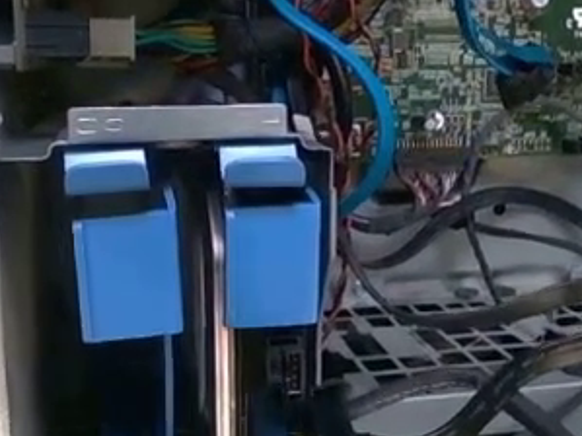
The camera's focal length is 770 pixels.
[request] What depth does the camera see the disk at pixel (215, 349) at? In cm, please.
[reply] 17.1 cm
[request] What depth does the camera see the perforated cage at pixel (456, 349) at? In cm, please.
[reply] 28.3 cm
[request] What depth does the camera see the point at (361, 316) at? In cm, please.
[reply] 30.4 cm
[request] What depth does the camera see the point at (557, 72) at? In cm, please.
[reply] 31.6 cm
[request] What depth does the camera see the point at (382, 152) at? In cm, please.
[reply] 20.1 cm
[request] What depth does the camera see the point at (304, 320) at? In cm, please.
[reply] 16.6 cm
